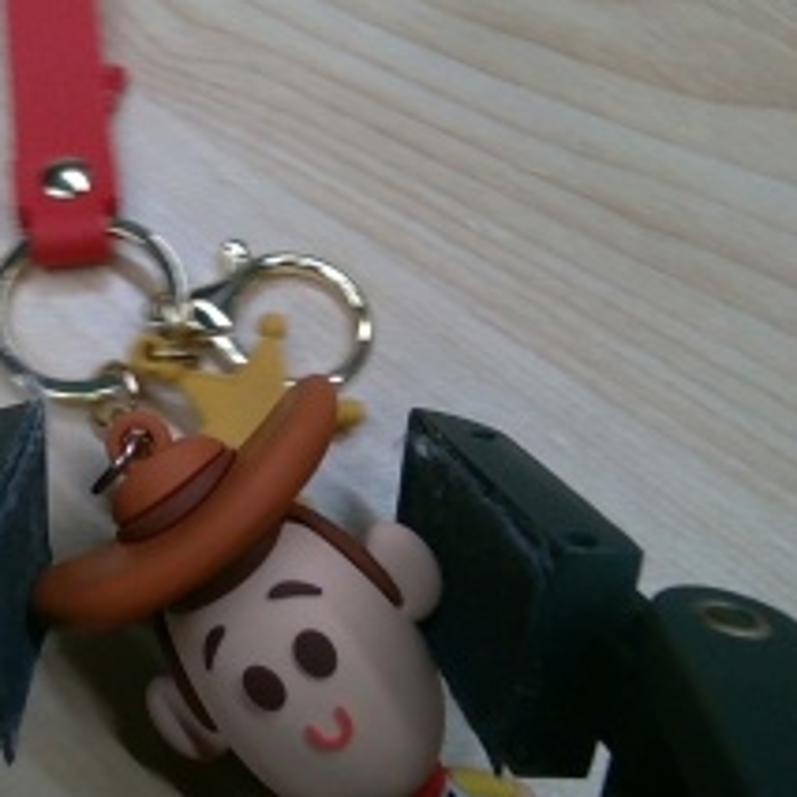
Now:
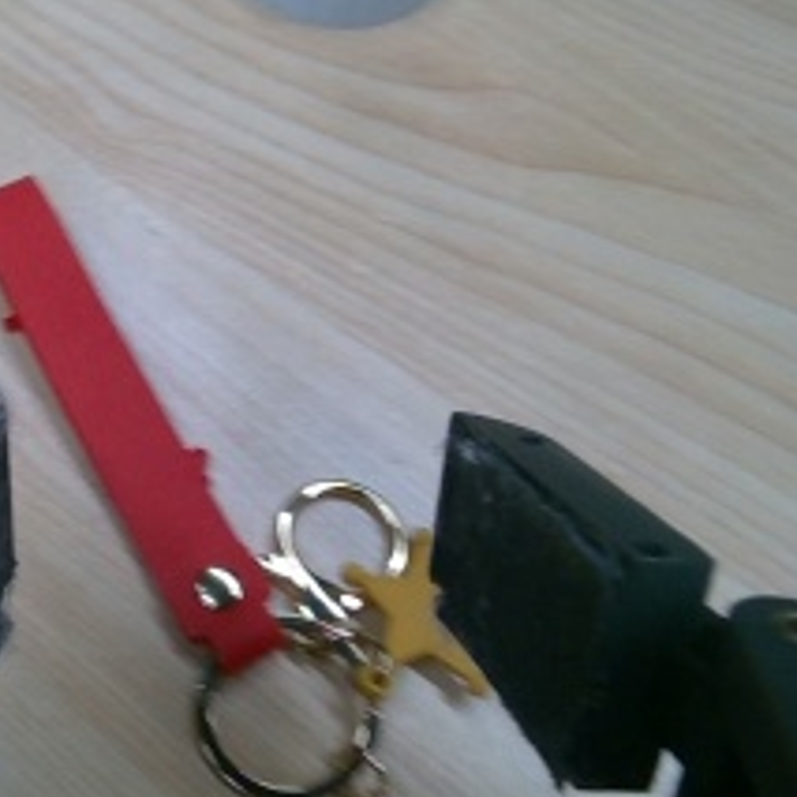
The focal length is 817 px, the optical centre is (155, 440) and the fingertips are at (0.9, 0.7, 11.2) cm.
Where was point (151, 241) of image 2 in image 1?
[222, 194]
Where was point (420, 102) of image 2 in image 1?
[568, 15]
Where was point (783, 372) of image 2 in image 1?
out of view
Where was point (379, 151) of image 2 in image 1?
[518, 78]
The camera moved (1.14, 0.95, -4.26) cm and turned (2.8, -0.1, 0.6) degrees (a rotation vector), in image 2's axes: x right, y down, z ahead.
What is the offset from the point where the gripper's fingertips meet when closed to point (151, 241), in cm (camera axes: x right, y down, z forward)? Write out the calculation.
Match in image 1: (222, 194)
Lens distortion: small
Without the rotation = (222, 194) rotated by (-2.8, 0.1, -0.6) degrees = (220, 236)
Disparity in x = 220 - 151 = 69 px
Pixels from centre = 220 - 155 = 65 px
Depth = (focal length * move right - pixels from centre * move ahead) / disparity = (817 * 1.14 - 65 * (-4.26)) / 69 = (931.38 - (-276.9)) / 69 = 1208.28 / 69 = 17.5 cm
Right of the camera = (x - centre x) * depth / focal length = (151 - 155) * 17.5 / 817 = -0.1 cm
Down from the camera = (y - centre y) * depth / focal length = (241 - 440) * 17.5 / 817 = -4.3 cm
From the fingertips = (right, down, depth) - fingertips = (-0.1, -4.3, 17.5) - (0.9, 0.7, 11.2) = (-1.0, -5.0, 6.3) cm
Would closing now pinch that exact spot? no
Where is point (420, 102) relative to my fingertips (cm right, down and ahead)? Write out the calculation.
Match in image 1: (568, 15)
Lens distortion: small
Without the rotation = (568, 15) rotated by (-2.8, 0.1, -0.6) degrees = (556, 60)
Disparity in x = 556 - 420 = 136 px
Pixels from centre = 556 - 155 = 401 px
Depth = (focal length * move right - pixels from centre * move ahead) / disparity = (817 * 1.14 - 401 * (-4.26)) / 136 = (931.38 - (-1708.26)) / 136 = 2639.64 / 136 = 19.4 cm
Right of the camera = (x - centre x) * depth / focal length = (420 - 155) * 19.4 / 817 = 6.3 cm
Down from the camera = (y - centre y) * depth / focal length = (102 - 440) * 19.4 / 817 = -8.0 cm
From the fingertips = (right, down, depth) - fingertips = (6.3, -8.0, 19.4) - (0.9, 0.7, 11.2) = (5.4, -8.7, 8.2) cm
Would closing now pinch that exact spot? no
